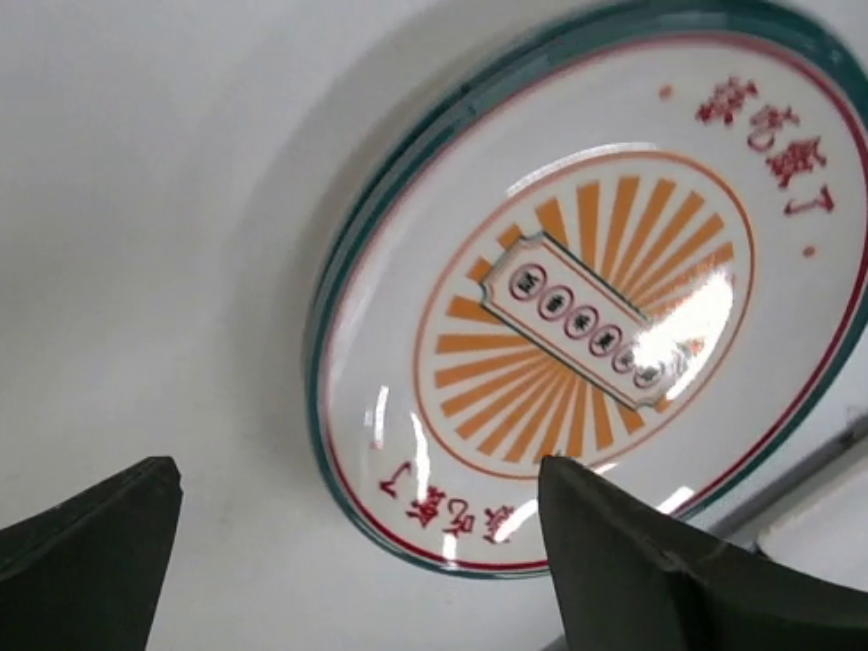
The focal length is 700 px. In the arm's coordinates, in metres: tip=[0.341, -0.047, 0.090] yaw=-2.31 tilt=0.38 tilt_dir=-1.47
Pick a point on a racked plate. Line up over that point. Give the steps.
Racked plate: pixel (615, 261)
Where the gripper would land: (296, 305)
Gap right in the image ≈ 0.106 m
Gap up in the image ≈ 0.002 m
Image right, in the arm's axes = (cos(yaw), sin(yaw)) = (cos(-2.31), sin(-2.31)) = (-0.674, -0.739)
Image up, in the arm's axes = (-sin(yaw), cos(yaw)) = (0.739, -0.674)
Move = gap right × image right + gap up × image up = 0.106 × (-0.674, -0.739) + 0.002 × (0.739, -0.674) = (-0.070, -0.080) m
New position = tip + move = (0.341, -0.047) + (-0.070, -0.080) = (0.271, -0.127) m
Length of the move = √((-0.070)² + (-0.080)²) = 0.106 m
Lined up before moving (within 0.02 m)? 0.106 ≥ 0.02, so no
